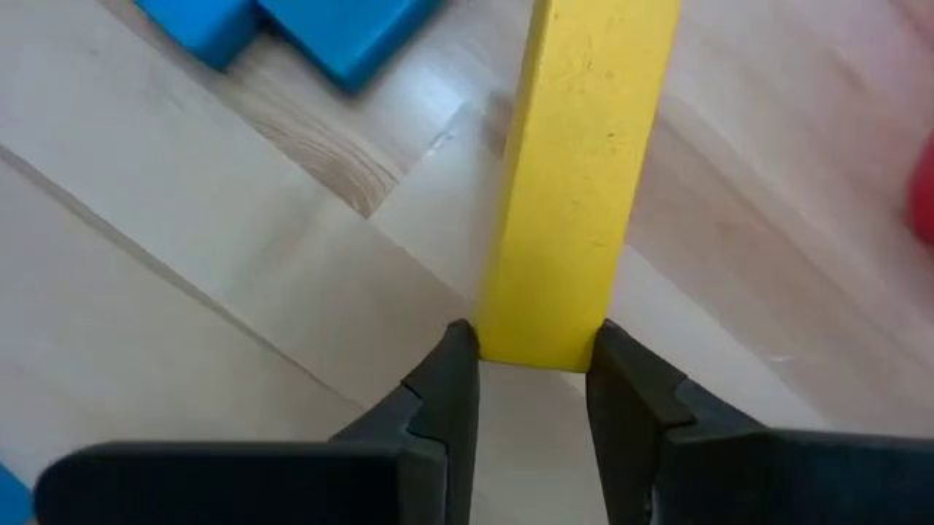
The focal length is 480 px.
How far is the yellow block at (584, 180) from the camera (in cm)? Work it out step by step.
Real span ~ 2.5 cm
Endpoints: (506, 166), (635, 190)
Span in the image = sqrt((635 - 506)**2 + (190 - 166)**2) = 131 px
Depth = focal length * real span / span in the image = 480 * 2.5 / 131 = 9.2 cm
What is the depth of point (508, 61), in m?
0.133
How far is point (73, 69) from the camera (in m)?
0.120
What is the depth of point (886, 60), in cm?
14.7
